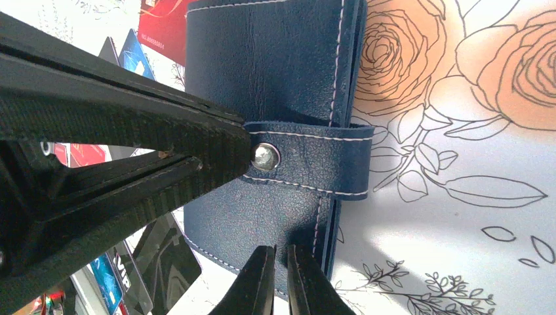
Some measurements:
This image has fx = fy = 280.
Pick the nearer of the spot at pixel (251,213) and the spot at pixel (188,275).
The spot at pixel (251,213).
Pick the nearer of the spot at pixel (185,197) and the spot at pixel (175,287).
The spot at pixel (185,197).
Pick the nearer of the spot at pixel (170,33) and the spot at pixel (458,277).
The spot at pixel (458,277).
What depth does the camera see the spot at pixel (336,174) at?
8.1 cm.
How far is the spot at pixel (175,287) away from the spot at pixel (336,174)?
15.0 cm.
